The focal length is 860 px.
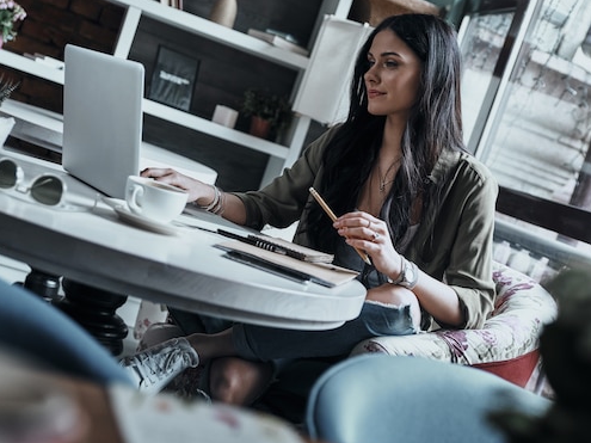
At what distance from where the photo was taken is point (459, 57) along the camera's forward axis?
243 centimetres

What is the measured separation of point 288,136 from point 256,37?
47cm

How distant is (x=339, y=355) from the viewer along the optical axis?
77.7 inches

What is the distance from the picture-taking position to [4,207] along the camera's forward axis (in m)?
1.21

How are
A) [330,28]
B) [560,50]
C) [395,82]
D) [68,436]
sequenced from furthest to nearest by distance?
1. [330,28]
2. [560,50]
3. [395,82]
4. [68,436]

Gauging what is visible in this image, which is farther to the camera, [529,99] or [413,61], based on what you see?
[529,99]

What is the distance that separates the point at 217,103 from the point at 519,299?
2.22m

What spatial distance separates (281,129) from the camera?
159 inches

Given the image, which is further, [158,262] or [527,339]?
[527,339]

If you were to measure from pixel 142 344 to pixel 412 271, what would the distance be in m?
0.78

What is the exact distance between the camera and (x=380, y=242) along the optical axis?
1.78 meters

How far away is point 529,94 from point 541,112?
125mm

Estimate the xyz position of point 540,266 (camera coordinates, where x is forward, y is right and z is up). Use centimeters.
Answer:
(305, 87, -16)

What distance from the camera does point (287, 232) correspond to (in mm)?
3638

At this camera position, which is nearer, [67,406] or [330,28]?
[67,406]

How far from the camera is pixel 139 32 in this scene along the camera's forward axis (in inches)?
160

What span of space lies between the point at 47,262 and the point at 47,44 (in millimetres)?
3124

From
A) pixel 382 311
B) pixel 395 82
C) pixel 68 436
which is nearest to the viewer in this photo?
pixel 68 436

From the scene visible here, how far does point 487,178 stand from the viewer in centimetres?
224

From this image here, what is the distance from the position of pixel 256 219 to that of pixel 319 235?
188 mm

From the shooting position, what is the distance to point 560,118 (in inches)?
121

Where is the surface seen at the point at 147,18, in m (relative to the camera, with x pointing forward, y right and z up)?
(4.07, -0.69, 0.95)

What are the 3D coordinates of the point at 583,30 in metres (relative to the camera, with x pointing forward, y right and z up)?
(3.04, 1.02, 0.67)
